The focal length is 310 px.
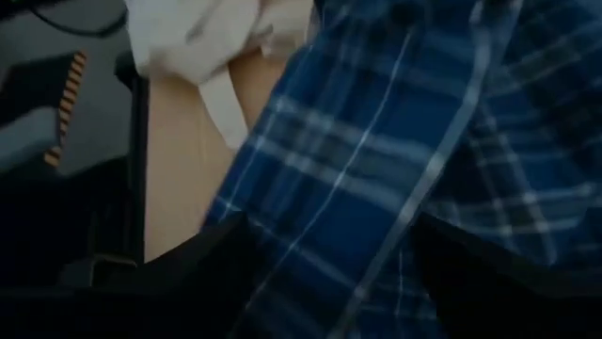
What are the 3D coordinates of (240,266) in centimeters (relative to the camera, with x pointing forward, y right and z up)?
(9.3, -1.9, -2.9)

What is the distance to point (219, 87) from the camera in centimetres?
29.0

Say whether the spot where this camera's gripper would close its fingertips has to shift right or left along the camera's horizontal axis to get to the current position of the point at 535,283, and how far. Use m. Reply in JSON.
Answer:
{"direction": "right", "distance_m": 0.035}

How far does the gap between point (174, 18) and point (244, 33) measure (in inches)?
3.12

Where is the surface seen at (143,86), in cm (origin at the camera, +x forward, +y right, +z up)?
(32.9, -17.5, 9.2)

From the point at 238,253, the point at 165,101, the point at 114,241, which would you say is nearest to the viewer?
the point at 238,253

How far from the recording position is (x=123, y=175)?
287mm

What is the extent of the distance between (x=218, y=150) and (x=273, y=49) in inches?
4.53

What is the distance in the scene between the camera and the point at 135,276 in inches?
2.38

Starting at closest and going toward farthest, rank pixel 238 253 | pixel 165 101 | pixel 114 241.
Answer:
pixel 238 253 < pixel 114 241 < pixel 165 101

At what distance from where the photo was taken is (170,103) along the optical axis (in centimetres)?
31.4

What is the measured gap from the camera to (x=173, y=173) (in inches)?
11.01

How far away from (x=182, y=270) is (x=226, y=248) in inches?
0.76

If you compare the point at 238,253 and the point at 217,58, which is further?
the point at 217,58

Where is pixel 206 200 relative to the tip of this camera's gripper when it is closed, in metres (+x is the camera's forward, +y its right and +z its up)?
(0.154, -0.095, -0.007)

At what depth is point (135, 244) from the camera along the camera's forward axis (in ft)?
0.831

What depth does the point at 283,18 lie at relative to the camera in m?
0.292

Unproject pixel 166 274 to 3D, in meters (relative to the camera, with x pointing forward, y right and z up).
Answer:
(0.061, -0.028, -0.021)

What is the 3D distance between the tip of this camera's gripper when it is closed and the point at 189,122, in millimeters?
237

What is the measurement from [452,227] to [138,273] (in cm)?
8.3

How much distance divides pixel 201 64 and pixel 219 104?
0.156 ft

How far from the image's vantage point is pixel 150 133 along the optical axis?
0.302 meters

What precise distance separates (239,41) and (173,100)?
0.091 metres

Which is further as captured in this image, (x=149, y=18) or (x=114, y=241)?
(x=149, y=18)

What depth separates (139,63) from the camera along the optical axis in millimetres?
305

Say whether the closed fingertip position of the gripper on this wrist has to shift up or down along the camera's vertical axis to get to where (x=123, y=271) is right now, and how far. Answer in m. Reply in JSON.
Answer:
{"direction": "down", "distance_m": 0.057}
